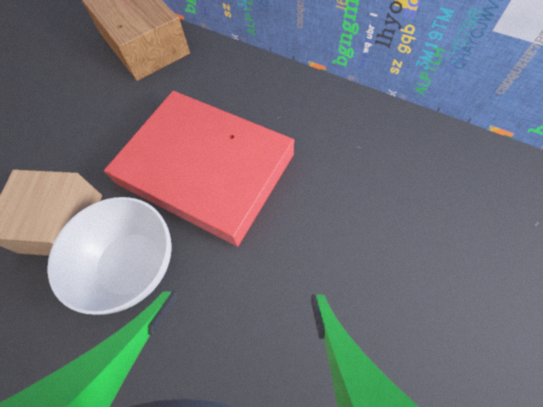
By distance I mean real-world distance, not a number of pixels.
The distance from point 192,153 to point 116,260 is 10 centimetres.
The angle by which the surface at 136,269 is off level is 0 deg.
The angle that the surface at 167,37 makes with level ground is 90 deg.
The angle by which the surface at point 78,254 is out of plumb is 33 deg.
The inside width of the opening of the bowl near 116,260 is 8 centimetres.
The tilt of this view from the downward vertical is 26 deg.
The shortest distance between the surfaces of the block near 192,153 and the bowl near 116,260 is 1 centimetre.
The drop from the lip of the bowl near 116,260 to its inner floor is 3 centimetres.
